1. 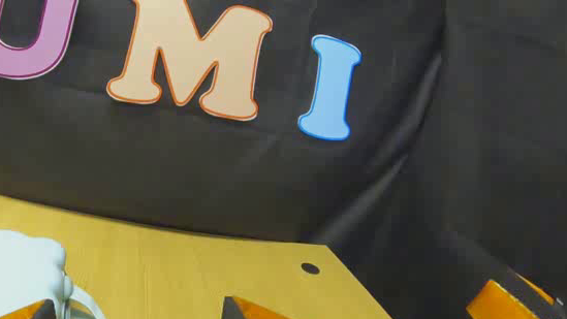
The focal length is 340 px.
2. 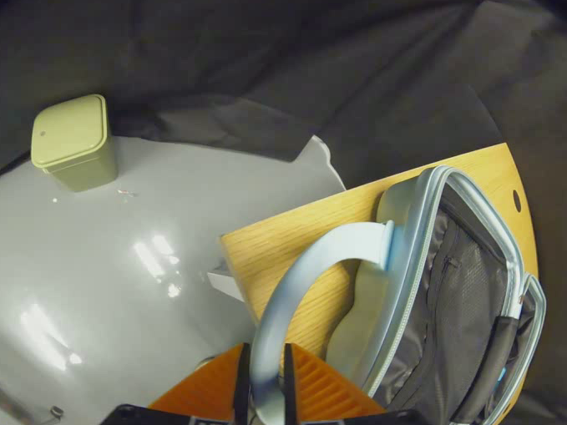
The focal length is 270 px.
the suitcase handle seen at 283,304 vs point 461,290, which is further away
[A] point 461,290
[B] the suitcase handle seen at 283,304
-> A
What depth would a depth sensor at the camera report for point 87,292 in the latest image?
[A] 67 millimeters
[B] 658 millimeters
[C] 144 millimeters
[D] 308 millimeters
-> B
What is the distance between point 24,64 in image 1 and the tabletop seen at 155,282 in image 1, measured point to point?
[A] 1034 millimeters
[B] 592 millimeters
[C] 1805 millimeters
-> B
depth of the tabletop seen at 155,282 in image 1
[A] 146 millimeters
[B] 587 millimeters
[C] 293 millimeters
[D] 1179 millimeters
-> B
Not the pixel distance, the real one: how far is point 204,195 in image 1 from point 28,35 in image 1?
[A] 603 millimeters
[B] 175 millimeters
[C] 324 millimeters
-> A
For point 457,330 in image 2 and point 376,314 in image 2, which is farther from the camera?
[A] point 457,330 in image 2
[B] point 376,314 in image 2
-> A
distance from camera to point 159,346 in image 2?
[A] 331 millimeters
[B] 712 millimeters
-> B
